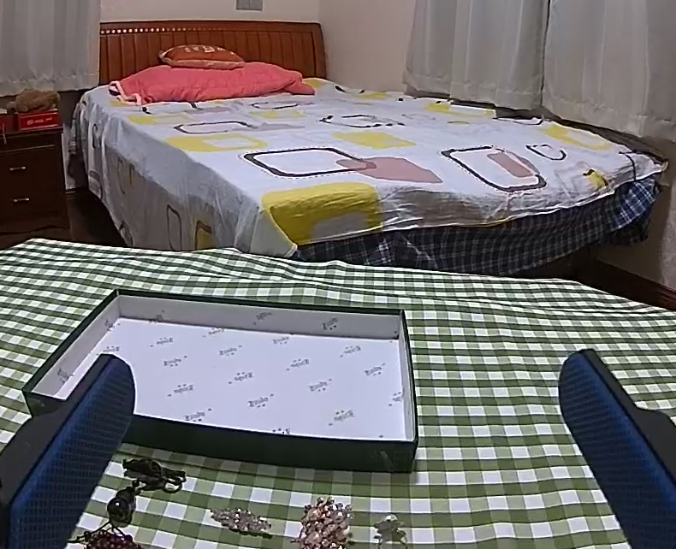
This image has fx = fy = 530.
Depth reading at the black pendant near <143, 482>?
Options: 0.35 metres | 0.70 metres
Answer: 0.35 metres
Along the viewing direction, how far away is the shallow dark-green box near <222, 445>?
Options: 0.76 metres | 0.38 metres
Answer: 0.38 metres
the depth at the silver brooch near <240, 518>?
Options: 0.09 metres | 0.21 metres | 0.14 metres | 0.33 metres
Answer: 0.33 metres
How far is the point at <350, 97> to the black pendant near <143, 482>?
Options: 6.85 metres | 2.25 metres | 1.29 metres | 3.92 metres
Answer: 2.25 metres
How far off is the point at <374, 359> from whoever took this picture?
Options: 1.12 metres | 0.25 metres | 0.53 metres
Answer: 0.53 metres
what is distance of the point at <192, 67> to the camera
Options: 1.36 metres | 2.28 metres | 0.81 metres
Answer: 2.28 metres
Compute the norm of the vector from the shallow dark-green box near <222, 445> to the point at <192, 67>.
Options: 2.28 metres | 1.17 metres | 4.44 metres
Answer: 2.28 metres
